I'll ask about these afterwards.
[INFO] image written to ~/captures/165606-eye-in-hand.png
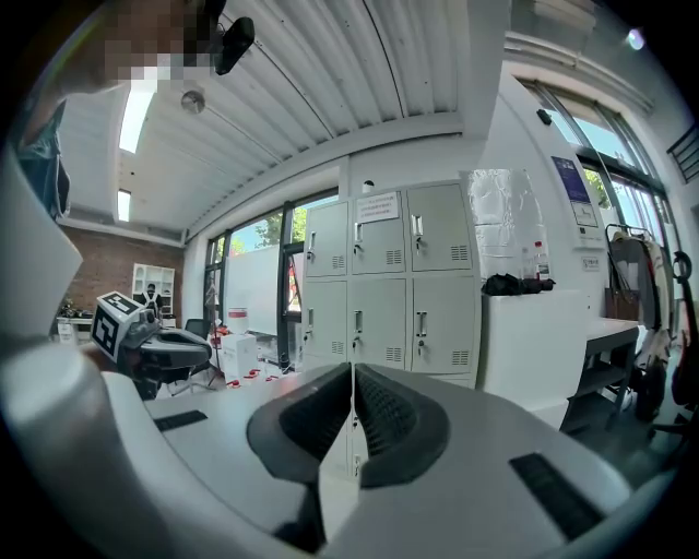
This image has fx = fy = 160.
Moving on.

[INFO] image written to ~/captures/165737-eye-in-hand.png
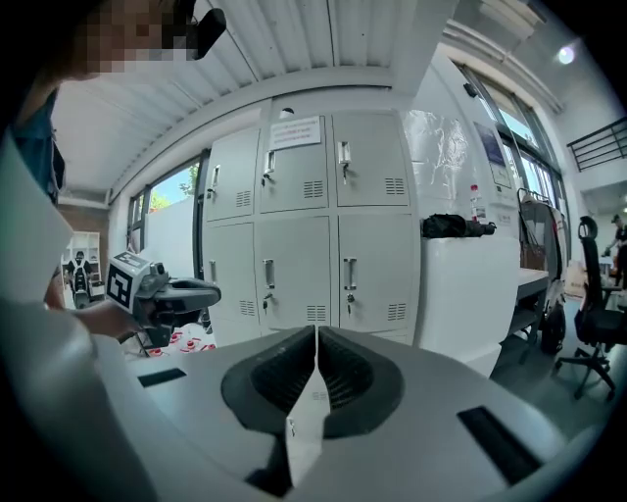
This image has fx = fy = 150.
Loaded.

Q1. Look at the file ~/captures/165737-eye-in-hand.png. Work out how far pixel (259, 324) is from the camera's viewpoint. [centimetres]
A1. 57.1

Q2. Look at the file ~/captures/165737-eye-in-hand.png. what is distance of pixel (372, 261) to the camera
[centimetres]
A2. 49.8

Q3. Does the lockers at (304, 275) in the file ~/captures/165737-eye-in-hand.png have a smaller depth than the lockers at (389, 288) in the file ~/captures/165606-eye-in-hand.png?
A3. Yes

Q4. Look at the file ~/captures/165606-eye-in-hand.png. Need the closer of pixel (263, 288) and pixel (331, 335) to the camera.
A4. pixel (331, 335)

